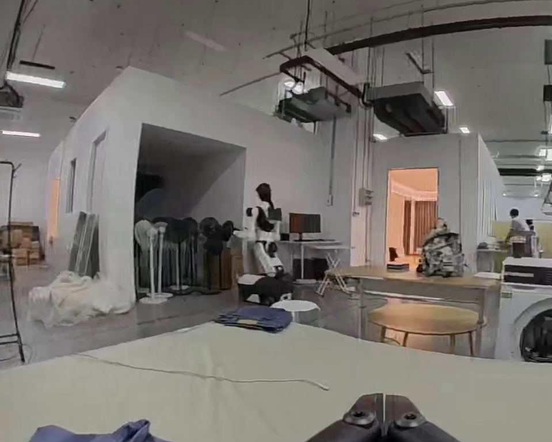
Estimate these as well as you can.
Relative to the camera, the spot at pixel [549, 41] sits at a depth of 444.1 cm.
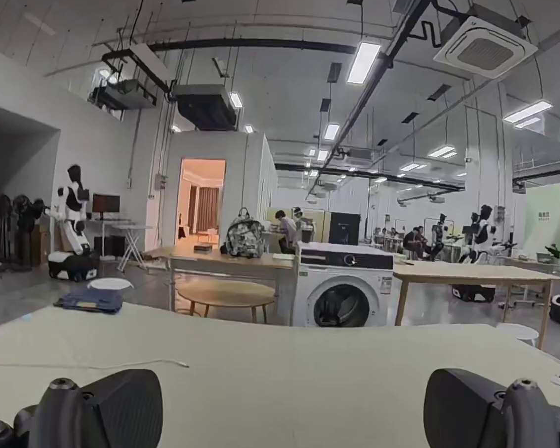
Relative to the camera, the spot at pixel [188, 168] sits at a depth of 689.2 cm.
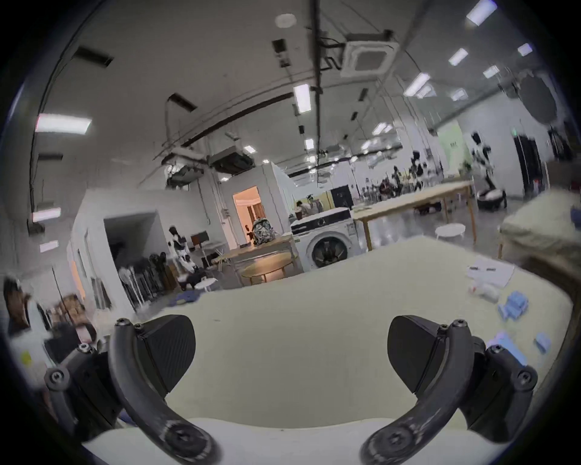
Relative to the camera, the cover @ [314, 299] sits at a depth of 75.5 cm.
